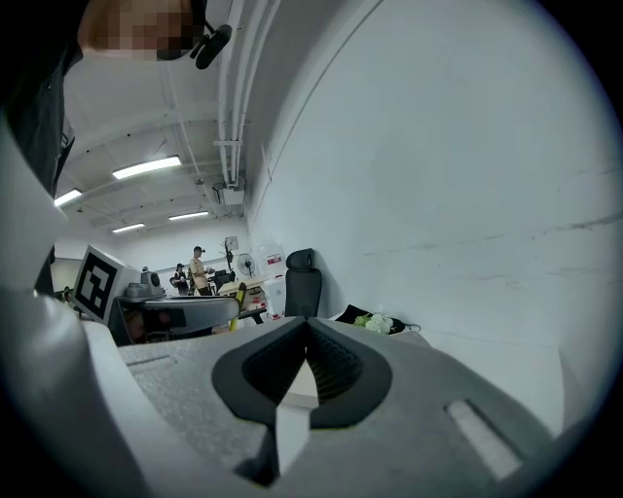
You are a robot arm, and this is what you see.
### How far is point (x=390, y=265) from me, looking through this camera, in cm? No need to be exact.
55 cm from the camera.

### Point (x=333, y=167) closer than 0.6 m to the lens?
No.

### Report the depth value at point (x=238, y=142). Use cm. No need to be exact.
That's 165 cm.

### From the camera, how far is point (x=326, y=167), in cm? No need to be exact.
About 81 cm from the camera.

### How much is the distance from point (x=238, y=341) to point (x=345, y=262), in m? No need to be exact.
0.79 m or so.

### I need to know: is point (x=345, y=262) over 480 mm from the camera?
Yes.

